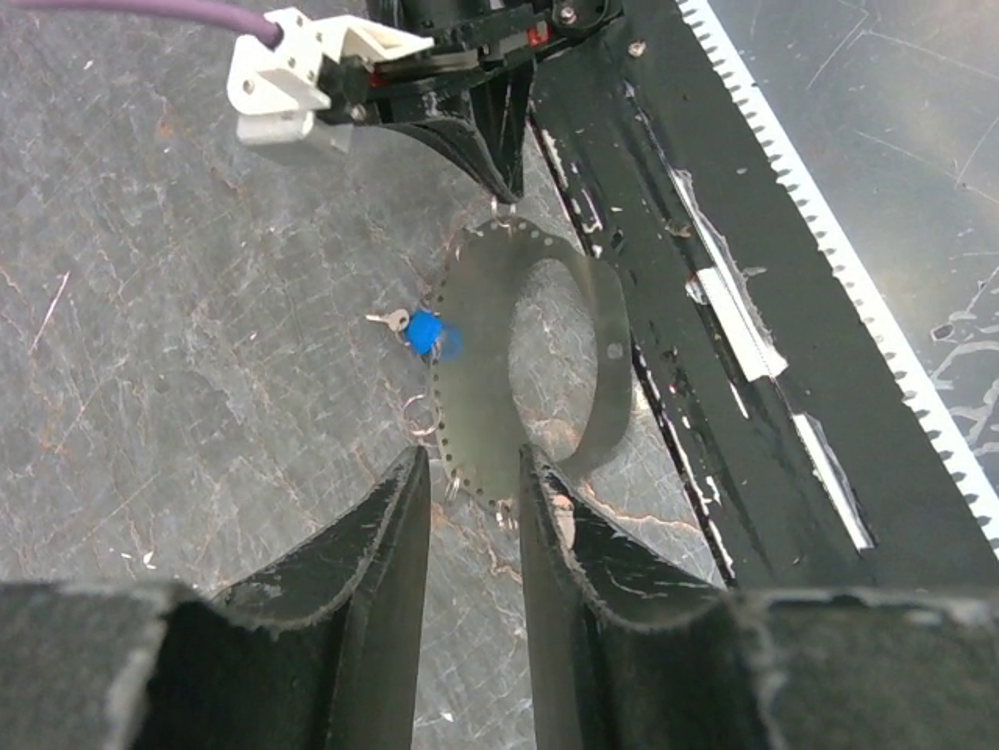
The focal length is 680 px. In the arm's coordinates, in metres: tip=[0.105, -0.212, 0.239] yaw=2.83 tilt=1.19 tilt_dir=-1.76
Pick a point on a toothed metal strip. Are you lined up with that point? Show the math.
Toothed metal strip: at (923, 399)
Spot straight below the gripper: (609, 529)
Error right in the image ≈ 0.159 m
Error up in the image ≈ 0.058 m
Image right, in the arm's axes = (cos(yaw), sin(yaw)) = (cos(2.83), sin(2.83)) = (-0.952, 0.307)
Image up, in the arm's axes = (-sin(yaw), cos(yaw)) = (-0.307, -0.952)
Move = error right * image right + error up * image up = 0.159 * (-0.952, 0.307) + 0.058 * (-0.307, -0.952) = (-0.169, -0.006) m
Goal = tip + move = (0.105, -0.212) + (-0.169, -0.006) = (-0.064, -0.218) m
Distance to move = sqrt((-0.169)^2 + (-0.006)^2) = 0.169 m
Lined up (within 0.02 m)? 0.169 >= 0.02, so no
